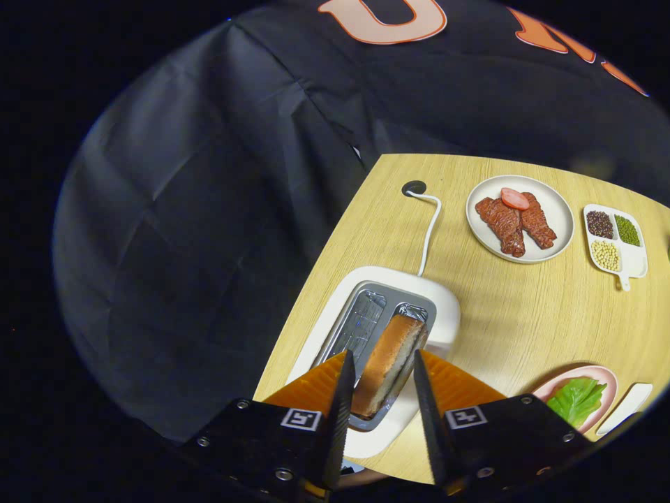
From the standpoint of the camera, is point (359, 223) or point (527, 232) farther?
point (359, 223)

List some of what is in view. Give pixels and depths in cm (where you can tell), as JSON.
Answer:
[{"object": "white tray", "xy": [629, 406]}, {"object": "pink plate", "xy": [606, 378]}, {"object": "wooden table", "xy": [523, 314], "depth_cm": 24.3}, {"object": "white plate", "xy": [560, 210], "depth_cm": 26.1}, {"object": "white toaster", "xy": [446, 300], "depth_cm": 17.1}, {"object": "leafy greens", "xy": [576, 399]}]

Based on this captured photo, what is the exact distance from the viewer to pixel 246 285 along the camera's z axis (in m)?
0.746

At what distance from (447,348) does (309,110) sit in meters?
0.862

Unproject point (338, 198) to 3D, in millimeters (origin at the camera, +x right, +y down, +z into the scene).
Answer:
(10, -259, 950)

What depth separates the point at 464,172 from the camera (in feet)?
1.468

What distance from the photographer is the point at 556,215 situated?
10.48 inches

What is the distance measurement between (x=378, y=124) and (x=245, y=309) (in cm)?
91.3

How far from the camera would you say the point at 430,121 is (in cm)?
57.1

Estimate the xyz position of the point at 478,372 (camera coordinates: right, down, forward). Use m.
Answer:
(0.196, 0.202, 0.238)

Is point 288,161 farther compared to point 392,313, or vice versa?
point 288,161

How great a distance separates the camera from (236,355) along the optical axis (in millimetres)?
707

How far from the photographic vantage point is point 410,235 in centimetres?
43.3

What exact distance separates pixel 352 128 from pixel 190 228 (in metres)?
0.671

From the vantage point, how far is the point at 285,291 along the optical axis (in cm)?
88.2

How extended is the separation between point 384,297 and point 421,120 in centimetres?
70.1

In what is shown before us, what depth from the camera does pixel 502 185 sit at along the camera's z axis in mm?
356
